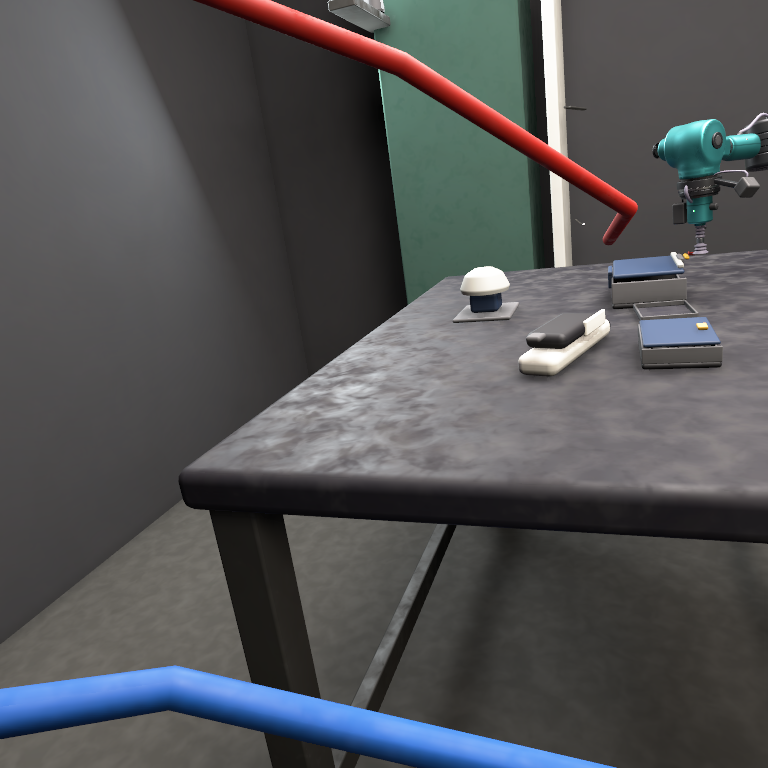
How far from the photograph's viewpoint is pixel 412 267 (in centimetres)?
250.0

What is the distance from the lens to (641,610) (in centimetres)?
143.0

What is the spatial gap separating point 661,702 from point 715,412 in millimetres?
827

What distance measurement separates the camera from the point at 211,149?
99.99 inches

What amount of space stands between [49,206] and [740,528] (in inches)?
75.77

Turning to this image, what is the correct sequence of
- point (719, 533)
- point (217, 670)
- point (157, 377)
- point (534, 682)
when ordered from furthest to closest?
point (157, 377), point (217, 670), point (534, 682), point (719, 533)

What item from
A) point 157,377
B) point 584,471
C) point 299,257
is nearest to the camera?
point 584,471

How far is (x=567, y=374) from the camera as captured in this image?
0.804 metres

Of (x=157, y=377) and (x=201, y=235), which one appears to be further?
(x=201, y=235)

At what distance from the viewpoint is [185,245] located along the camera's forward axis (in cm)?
237.3

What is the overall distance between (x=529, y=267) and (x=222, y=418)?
137.2cm

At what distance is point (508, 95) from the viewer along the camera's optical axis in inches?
85.83

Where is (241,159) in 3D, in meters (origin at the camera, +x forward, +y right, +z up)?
(2.744, -0.631, 0.994)

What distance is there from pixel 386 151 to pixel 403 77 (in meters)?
2.488

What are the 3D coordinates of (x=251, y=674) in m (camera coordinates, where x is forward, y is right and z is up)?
(0.765, -0.164, -0.358)

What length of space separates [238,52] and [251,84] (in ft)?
0.457

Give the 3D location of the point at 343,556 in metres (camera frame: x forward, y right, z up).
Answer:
(1.810, -0.118, -0.504)

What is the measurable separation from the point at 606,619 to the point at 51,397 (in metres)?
1.601

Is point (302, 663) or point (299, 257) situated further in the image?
point (299, 257)

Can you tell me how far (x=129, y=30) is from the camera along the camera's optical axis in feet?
6.956

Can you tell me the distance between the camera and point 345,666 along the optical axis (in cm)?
138.8

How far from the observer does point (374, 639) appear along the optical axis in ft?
4.784

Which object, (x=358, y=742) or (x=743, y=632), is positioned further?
(x=743, y=632)
